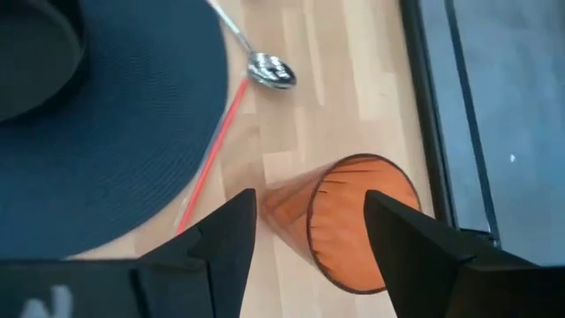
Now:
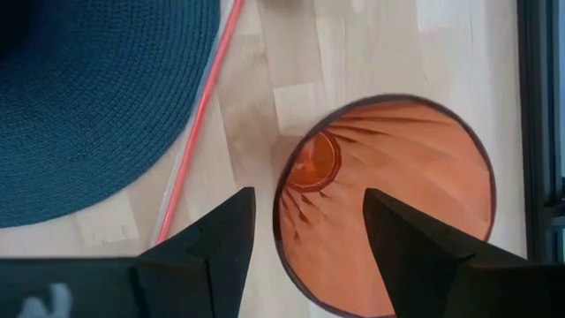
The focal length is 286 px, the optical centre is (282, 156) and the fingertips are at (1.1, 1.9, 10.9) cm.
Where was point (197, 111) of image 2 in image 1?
[203, 168]
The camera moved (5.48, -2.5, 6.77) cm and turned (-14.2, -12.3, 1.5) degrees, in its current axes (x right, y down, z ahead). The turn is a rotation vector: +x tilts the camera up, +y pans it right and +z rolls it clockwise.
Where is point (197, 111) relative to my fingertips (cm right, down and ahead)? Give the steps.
Same point in image 1: (203, 168)
Lens distortion: small
Without the rotation = (203, 168) rotated by (14.2, 12.3, -1.5) degrees = (265, 98)
Parallax in x = 265 - 197 = 68 px
Pixels from centre = 265 - 282 = -17 px
Depth = (focal length * move right - pixels from centre * move ahead) / parallax = (286 * 5.48 - (-17) * 6.77) / 68 = (1567.28 - (-115.09)) / 68 = 1682.37 / 68 = 24.7 cm
Right of the camera = (x - centre x) * depth / focal length = (197 - 282) * 24.7 / 286 = -7.3 cm
Down from the camera = (y - centre y) * depth / focal length = (111 - 156) * 24.7 / 286 = -3.9 cm
Offset = (right, down, depth) - fingertips = (-7.3, -3.9, 24.7) - (1.1, 1.9, 10.9) = (-8.4, -5.8, 13.8) cm
Between the fingers? no
